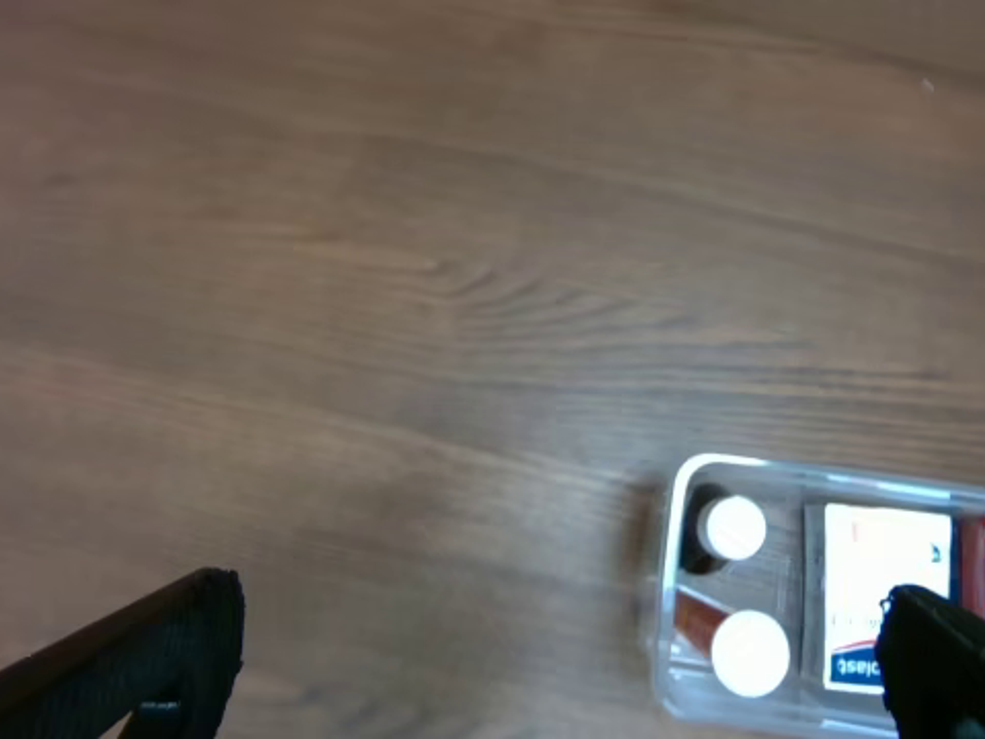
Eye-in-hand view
Side to side, the width of the white cap at (x=750, y=645) is about 0.035 m.
The camera is separated from the white cap at (x=750, y=645) by 0.289 m.
